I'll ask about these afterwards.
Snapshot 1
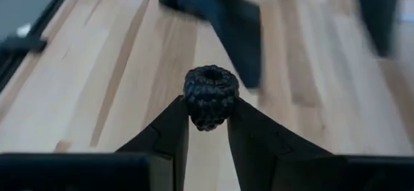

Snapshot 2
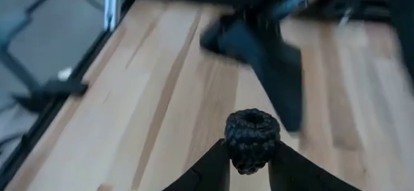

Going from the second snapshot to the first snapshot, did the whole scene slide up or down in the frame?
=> Up.
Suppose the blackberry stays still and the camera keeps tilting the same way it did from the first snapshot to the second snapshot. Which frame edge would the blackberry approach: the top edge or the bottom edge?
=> The bottom edge.
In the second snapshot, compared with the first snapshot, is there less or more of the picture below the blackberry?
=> Less.
